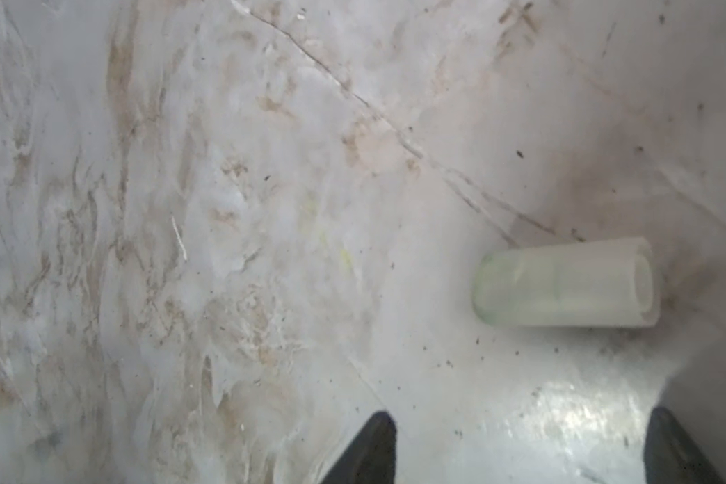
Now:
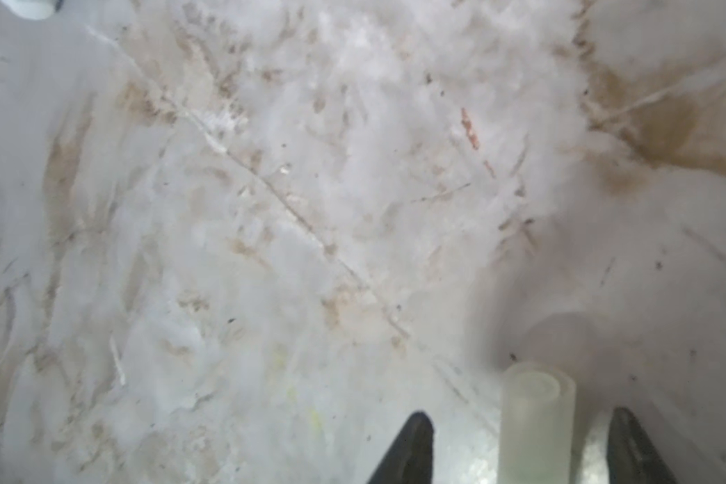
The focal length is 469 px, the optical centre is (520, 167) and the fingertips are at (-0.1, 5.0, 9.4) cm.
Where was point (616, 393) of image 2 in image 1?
[622, 169]
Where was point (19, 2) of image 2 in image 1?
out of view
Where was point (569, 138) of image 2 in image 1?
out of view
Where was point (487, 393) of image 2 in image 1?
[497, 197]
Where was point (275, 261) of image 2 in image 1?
[299, 110]
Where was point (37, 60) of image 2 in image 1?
out of view
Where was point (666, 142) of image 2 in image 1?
out of view
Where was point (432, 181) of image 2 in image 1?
out of view
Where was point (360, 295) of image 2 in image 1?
[375, 124]
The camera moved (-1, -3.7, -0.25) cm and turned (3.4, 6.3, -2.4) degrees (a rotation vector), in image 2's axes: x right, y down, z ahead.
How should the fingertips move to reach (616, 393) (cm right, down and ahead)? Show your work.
Match in image 1: (622, 169)
Lens distortion: small
Corrected for the turn = (622, 169) rotated by (-3.4, -6.3, 2.4) degrees = (568, 200)
Disparity in y = 200 - 393 = -193 px
Pixels from centre = 200 - 167 = 33 px
Depth = (focal length * move down - pixels from centre * move ahead) / disparity = (469 * (-3.7) - 33 * (-0.25)) / (-193) = (-1735.3 - (-8.25)) / (-193) = -1727.05 / (-193) = 8.9 cm
Right of the camera ~ 1.8 cm
Down from the camera ~ 4.0 cm
From the fingertips = (right, down, depth) - fingertips = (1.8, 4.0, 8.9) - (-0.1, 5.0, 9.4) = (1.9, -1.0, -0.5) cm
Between the fingers? maybe
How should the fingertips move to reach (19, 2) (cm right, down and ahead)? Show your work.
Match in image 1: out of view, so can't triangulate
Estimated depth ~ 17.1 cm
Right of the camera ~ -18.3 cm
Down from the camera ~ -5.7 cm
From the fingertips = (right, down, depth) - fingertips = (-18.3, -5.7, 17.1) - (-0.1, 5.0, 9.4) = (-18.2, -10.7, 7.7) cm
Between the fingers? no
